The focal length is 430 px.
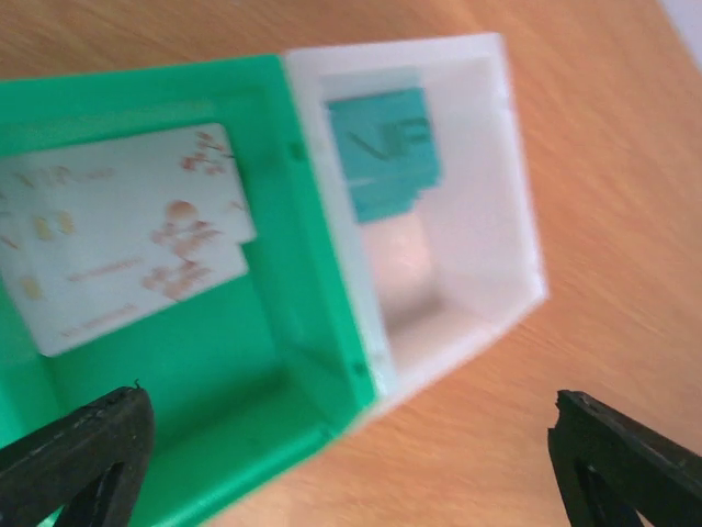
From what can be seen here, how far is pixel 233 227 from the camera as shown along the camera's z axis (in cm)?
19.6

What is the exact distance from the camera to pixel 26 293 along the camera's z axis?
0.517ft

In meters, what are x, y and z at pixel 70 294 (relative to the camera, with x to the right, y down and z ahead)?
(-0.107, 0.013, 0.165)

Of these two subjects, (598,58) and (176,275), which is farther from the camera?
(598,58)

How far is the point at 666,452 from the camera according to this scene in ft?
0.215

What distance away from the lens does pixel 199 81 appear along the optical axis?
0.139 meters

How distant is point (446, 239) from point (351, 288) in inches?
4.89

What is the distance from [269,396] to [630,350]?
39.8cm

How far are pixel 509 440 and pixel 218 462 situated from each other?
25.2cm

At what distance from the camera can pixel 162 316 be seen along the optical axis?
0.206 m

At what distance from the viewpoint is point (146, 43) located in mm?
199

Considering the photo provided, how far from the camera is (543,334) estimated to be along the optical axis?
1.203 feet

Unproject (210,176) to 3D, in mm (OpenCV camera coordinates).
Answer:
(-61, -37, 190)

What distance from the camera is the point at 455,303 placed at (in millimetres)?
288

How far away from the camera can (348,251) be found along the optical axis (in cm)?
16.9

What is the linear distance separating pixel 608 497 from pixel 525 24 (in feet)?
1.184

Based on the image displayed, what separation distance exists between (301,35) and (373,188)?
0.314ft

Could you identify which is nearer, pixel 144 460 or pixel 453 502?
pixel 144 460

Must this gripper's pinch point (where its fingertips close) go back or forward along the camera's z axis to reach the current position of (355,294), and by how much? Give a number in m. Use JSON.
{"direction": "forward", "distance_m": 0.077}

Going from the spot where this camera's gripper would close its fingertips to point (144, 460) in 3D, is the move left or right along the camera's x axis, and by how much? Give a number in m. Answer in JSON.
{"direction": "left", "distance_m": 0.044}

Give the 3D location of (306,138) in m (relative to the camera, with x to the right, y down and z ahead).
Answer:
(-0.015, -0.045, 0.159)

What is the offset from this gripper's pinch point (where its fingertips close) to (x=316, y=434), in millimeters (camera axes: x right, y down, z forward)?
(-16, 49, 110)

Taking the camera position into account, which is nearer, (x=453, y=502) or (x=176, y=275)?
(x=176, y=275)

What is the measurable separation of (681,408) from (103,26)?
0.668 metres

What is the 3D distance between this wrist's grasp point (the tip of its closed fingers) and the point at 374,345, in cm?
8.3

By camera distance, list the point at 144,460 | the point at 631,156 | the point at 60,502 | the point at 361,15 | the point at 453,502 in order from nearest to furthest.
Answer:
the point at 60,502
the point at 144,460
the point at 361,15
the point at 453,502
the point at 631,156

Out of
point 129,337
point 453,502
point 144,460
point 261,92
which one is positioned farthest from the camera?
point 453,502
